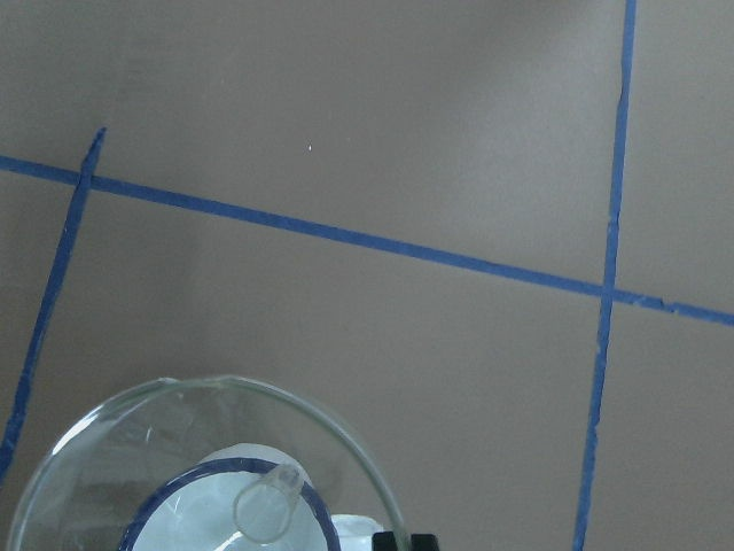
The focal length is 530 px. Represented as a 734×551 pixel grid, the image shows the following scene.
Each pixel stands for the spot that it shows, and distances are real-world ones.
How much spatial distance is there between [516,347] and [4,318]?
359 mm

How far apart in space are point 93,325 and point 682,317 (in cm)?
44.5

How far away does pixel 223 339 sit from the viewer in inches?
14.68

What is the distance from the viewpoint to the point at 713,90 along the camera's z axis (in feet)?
1.53

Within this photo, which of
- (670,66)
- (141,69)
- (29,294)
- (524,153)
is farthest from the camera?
(670,66)

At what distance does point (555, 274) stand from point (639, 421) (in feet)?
0.42

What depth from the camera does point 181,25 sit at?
1.319ft

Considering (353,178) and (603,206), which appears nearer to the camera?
(353,178)

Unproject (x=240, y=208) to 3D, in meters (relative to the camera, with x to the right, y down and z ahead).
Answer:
(-0.093, -0.051, 0.389)

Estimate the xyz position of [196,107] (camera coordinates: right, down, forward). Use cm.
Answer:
(-12.6, -12.7, 39.5)

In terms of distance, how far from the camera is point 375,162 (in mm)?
410

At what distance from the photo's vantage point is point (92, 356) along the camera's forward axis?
0.36 meters

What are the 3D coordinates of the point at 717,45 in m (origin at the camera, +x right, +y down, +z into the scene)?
(0.313, -0.209, 0.474)

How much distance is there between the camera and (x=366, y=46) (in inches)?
16.63

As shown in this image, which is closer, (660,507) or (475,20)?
(660,507)

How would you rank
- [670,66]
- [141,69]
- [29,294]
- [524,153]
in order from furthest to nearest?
[670,66] → [524,153] → [141,69] → [29,294]

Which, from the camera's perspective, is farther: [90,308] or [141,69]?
[141,69]

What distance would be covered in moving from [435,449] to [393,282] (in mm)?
124

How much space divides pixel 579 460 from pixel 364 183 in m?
0.26

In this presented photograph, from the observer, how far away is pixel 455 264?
407mm

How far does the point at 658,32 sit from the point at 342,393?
413 mm

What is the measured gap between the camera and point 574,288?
1.374 ft

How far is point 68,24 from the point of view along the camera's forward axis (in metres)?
0.39
